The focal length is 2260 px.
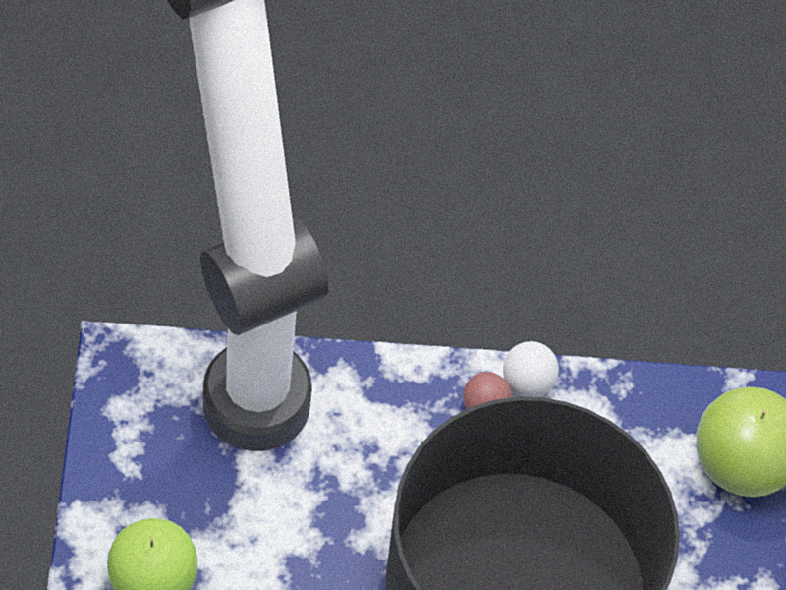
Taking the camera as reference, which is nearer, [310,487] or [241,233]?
[241,233]

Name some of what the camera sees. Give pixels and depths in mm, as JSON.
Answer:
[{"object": "ball", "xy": [484, 388], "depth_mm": 1711}]

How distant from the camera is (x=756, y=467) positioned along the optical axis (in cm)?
166.7

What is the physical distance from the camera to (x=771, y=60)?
285.4cm

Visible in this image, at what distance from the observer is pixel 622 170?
2748 millimetres

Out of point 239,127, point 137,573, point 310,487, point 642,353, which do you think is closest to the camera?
point 239,127

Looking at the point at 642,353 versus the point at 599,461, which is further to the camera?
the point at 642,353

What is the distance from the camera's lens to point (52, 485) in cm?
247.0

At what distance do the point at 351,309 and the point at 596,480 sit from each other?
96.5cm

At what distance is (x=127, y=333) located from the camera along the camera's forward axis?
1.754m

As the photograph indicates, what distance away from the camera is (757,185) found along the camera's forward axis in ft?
9.030

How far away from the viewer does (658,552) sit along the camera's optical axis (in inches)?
63.94

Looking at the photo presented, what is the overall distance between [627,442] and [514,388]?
0.467ft

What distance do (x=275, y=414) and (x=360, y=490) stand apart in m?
0.086

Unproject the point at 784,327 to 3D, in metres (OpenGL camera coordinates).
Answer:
(0.458, -0.039, -2.649)

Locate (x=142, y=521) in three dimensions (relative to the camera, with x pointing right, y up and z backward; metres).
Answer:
(-0.178, -0.162, -1.617)

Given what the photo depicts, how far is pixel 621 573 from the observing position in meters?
1.677

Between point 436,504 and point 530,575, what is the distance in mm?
88
